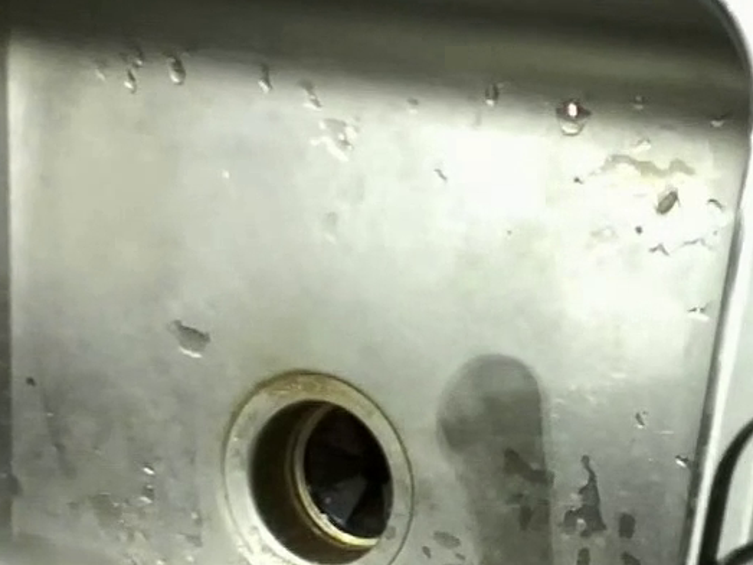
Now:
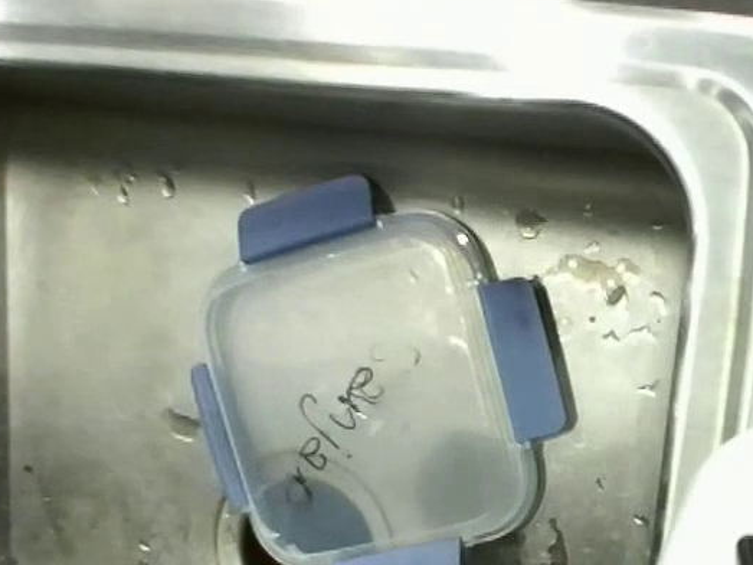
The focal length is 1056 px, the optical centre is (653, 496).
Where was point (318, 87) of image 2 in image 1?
out of view
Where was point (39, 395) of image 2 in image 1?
[42, 301]
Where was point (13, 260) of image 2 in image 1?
[16, 151]
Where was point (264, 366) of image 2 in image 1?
[278, 277]
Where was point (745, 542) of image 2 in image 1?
moved
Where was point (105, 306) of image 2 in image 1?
[111, 204]
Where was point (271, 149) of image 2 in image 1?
[289, 28]
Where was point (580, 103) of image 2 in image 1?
out of view
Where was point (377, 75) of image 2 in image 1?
out of view
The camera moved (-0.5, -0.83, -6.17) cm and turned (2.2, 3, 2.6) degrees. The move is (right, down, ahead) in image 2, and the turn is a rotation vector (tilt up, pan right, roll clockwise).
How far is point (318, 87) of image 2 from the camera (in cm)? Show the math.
In image 1: out of view, so can't triangulate
Depth by eye ≈ 40.6 cm
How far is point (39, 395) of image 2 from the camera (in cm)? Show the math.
In image 1: (42, 301)
Lens distortion: small
With the camera's turn undone = (42, 301) rotated by (-2.2, -3, -2.6) degrees = (-38, 367)
Shift in x = -38 - 39 = -77 px
Pixels from centre = -38 - 653 = -691 px
Depth = (focal length · move right - pixels from centre · move ahead) / shift = (1056 · (-0.5) - (-691) · (-6.17)) / (-77) = (-528 - 4263.47) / (-77) = -4791.47 / (-77) = 62.2 cm
